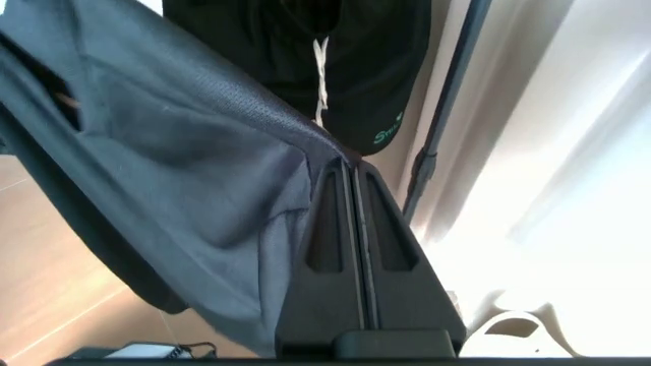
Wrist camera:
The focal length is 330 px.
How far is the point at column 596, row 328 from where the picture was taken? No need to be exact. approximately 715mm
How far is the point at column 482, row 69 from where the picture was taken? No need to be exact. approximately 613mm
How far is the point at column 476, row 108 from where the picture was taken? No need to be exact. approximately 677mm
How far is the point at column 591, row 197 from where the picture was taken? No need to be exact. approximately 577mm
